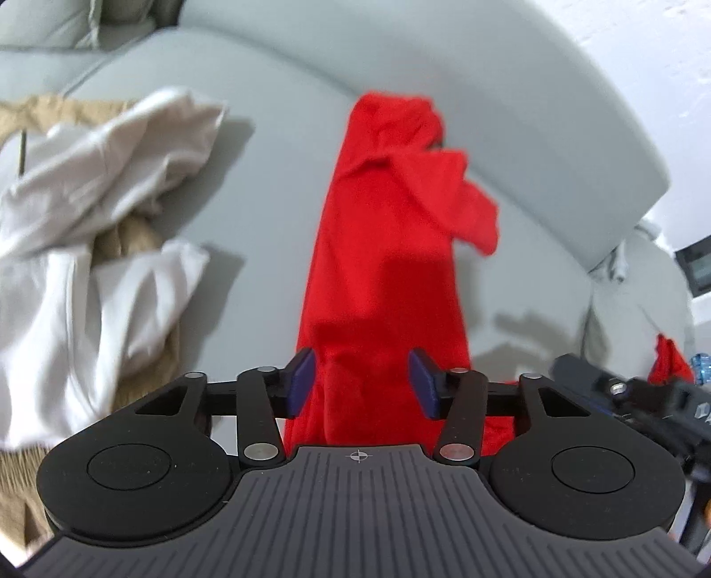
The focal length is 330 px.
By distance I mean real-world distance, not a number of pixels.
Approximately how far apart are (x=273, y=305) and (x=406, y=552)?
239 mm

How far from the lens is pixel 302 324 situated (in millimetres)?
261

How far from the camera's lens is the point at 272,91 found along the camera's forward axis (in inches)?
14.12

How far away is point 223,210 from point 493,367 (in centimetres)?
32.2

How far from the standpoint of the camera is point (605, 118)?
37.0 cm

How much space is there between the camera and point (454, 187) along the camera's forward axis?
37.9cm

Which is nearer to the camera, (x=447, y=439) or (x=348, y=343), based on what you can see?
(x=447, y=439)

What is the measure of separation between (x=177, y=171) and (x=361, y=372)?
23.0 centimetres

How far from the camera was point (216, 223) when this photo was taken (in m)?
0.267

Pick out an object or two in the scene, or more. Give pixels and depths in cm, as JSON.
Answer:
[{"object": "red shirt", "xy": [386, 249], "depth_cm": 32.7}]

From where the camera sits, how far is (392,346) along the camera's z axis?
0.288 metres

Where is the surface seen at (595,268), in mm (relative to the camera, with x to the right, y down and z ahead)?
(450, -26, 523)

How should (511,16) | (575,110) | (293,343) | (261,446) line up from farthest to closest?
(575,110)
(511,16)
(293,343)
(261,446)

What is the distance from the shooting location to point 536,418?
0.227 ft

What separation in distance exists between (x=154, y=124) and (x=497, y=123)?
1.442ft

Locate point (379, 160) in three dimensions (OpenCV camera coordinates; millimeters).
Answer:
(19, -133, 347)

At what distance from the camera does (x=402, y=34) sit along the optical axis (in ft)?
1.184

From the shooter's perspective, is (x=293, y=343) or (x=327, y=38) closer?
(x=293, y=343)
